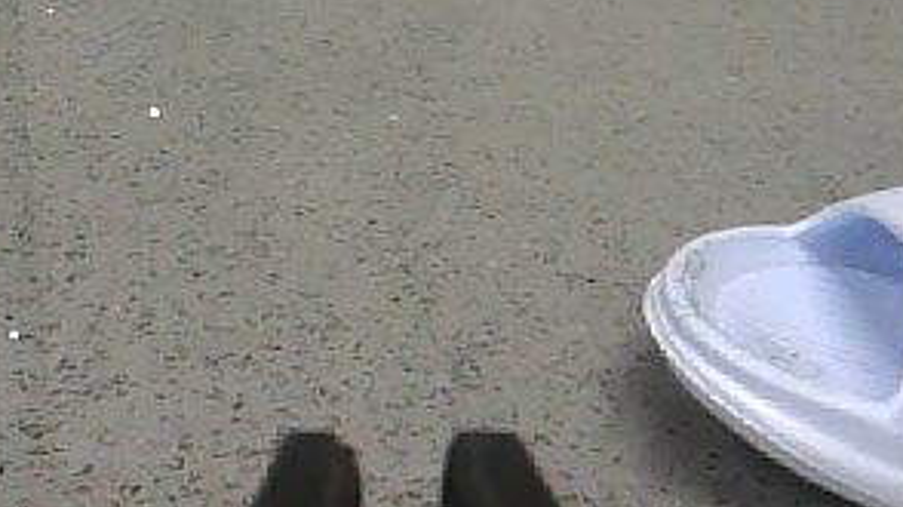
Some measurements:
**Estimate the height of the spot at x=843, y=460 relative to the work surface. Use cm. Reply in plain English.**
The spot at x=843, y=460 is 2.0cm above the work surface.

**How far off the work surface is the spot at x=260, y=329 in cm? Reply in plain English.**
Measured up from the work surface, the spot at x=260, y=329 is at 0.0cm.

